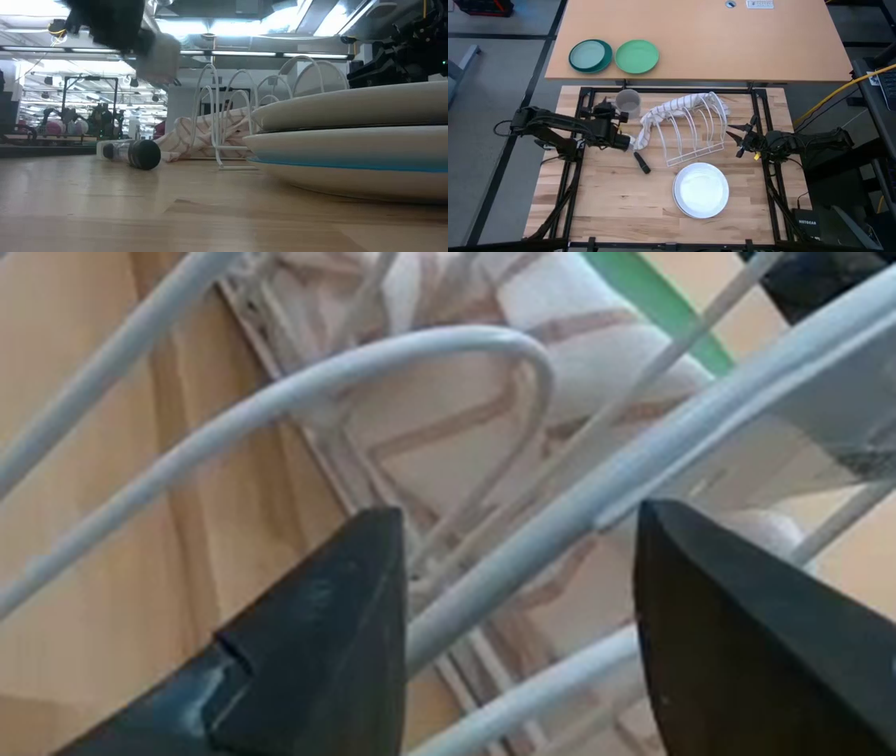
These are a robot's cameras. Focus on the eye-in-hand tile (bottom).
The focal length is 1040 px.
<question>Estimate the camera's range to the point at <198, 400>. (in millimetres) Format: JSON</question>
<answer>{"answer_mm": 378}</answer>
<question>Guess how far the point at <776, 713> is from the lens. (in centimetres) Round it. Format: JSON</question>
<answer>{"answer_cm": 8}</answer>
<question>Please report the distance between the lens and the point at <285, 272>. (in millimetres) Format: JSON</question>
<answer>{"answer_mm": 377}</answer>
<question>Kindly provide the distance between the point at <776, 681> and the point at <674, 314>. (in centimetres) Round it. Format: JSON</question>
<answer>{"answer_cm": 81}</answer>
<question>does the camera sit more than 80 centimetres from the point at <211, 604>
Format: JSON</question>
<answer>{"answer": false}</answer>
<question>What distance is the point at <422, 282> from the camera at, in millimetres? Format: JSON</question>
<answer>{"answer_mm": 328}</answer>
